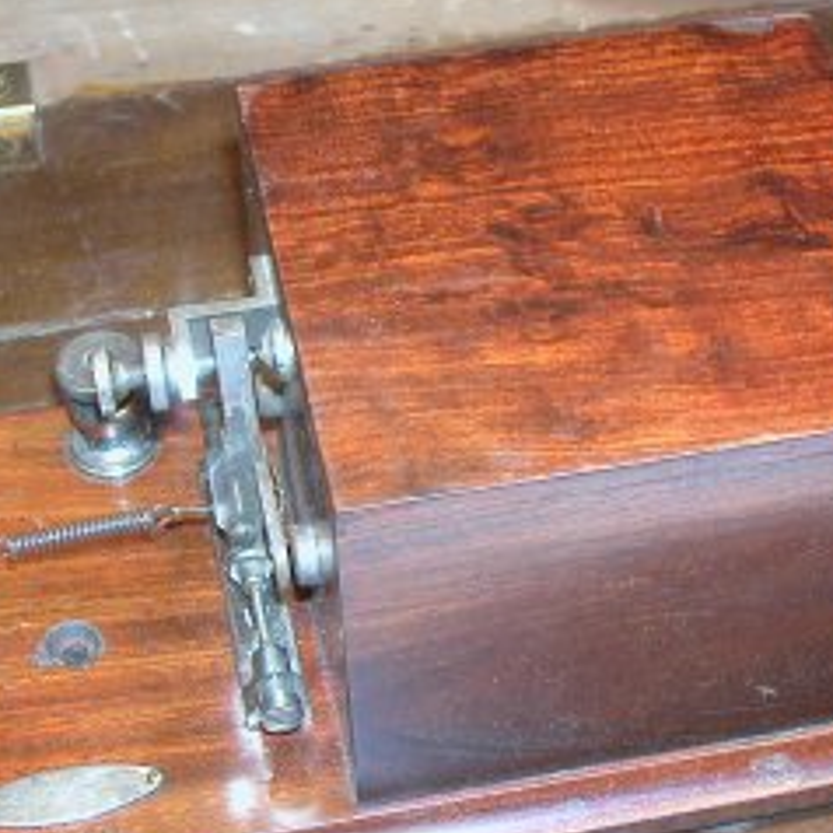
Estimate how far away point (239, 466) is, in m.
0.45
